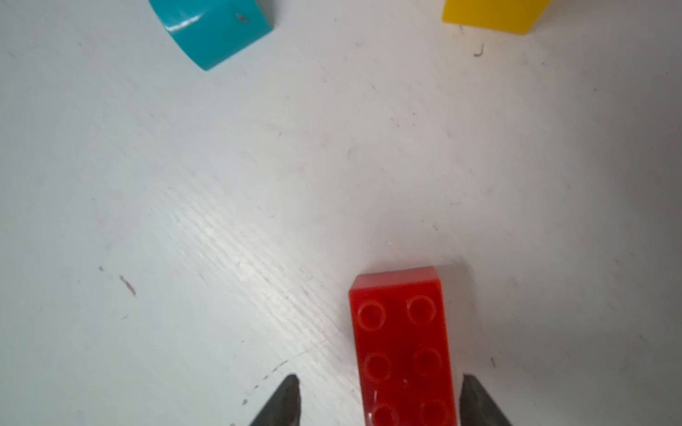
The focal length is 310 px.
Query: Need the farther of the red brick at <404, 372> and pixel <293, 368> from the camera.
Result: pixel <293, 368>
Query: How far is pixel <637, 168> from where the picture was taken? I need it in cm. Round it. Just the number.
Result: 10
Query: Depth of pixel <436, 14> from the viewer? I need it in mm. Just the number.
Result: 113
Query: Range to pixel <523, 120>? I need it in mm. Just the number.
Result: 110
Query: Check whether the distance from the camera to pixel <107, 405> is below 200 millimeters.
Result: Yes.
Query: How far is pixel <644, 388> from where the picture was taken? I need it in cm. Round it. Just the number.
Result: 11
